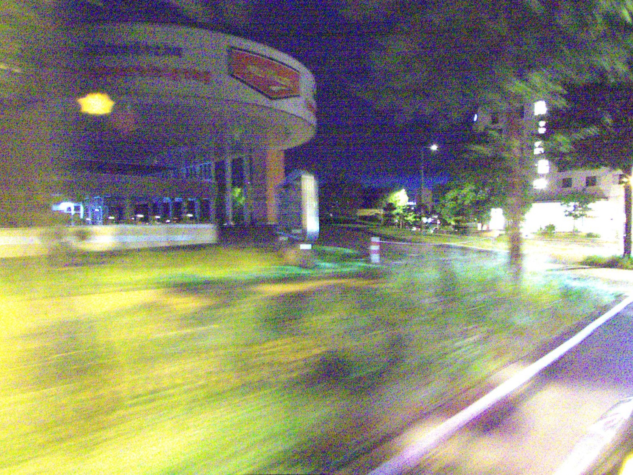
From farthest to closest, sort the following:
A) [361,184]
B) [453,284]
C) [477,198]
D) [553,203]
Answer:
1. [361,184]
2. [553,203]
3. [477,198]
4. [453,284]

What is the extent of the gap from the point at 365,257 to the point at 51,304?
35.5 feet

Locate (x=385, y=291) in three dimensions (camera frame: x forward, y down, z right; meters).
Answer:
(6.51, 0.85, 1.12)

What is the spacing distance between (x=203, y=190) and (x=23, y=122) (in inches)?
2403

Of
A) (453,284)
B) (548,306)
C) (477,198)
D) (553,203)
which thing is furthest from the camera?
(553,203)

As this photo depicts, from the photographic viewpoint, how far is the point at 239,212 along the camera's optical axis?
63.1 meters

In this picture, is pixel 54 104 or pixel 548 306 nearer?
pixel 54 104

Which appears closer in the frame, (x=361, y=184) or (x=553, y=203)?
(x=553, y=203)

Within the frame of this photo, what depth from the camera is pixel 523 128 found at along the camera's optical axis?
829 cm

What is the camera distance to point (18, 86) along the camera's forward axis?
225 cm

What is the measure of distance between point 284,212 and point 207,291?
9.06 m

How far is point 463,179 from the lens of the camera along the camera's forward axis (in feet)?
174

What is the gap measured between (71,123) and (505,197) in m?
55.8

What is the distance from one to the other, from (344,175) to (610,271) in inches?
2410

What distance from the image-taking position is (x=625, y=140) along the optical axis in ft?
54.7

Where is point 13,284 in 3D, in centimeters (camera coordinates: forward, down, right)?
(701, 86, -573)

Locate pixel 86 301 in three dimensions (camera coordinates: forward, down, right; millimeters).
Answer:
(6352, 1032, -3883)

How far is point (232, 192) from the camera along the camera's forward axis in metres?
65.3

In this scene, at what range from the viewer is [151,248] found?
13434 mm

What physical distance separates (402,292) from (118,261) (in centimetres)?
785

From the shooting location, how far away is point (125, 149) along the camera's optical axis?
49.8 metres

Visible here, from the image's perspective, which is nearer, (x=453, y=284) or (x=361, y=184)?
(x=453, y=284)

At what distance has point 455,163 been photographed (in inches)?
2117
